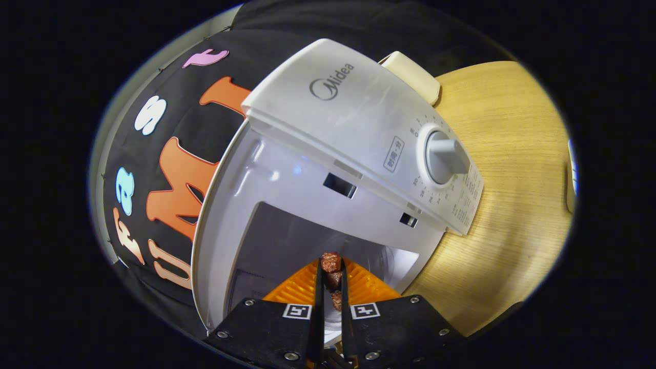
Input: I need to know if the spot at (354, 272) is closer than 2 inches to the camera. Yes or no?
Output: No
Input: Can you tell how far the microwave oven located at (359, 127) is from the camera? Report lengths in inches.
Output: 3.0 inches or so.
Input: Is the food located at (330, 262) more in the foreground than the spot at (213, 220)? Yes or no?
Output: No
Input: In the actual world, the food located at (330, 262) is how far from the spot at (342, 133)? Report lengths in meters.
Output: Looks like 0.110 meters.
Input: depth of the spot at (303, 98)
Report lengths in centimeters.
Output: The camera is 6.6 centimeters from the spot at (303, 98).
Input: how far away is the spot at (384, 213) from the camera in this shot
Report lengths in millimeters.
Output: It's about 134 millimeters away.
